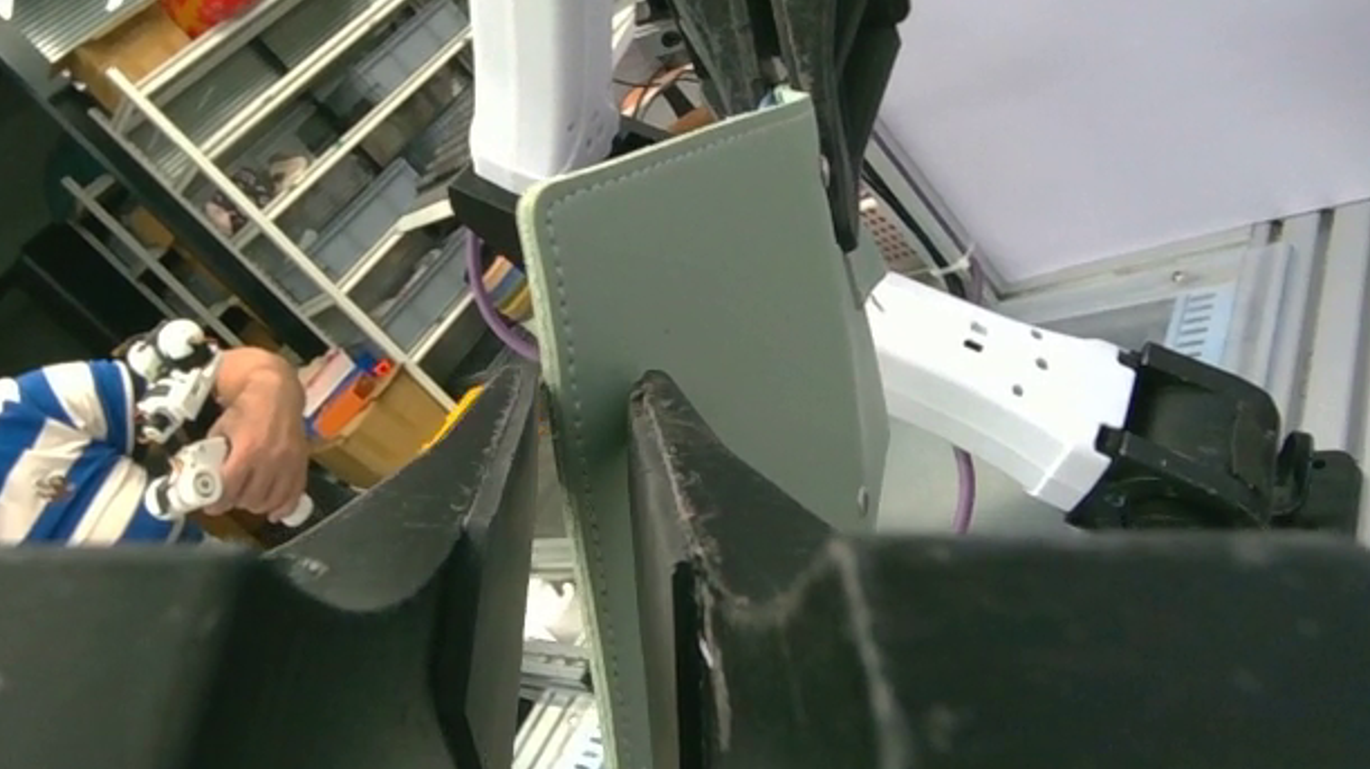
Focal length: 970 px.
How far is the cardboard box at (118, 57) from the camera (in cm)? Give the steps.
Actual span ≈ 40.2 cm
Endpoints: (86, 86), (167, 15)
Apparent span = √((167 − 86)² + (86 − 15)²) = 108 px
Distance from the camera = focal length × actual span ÷ apparent span = 970 × 40.2 ÷ 108 = 361.1 cm
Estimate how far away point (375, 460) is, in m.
3.581
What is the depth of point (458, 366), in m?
4.025
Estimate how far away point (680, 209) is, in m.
0.152
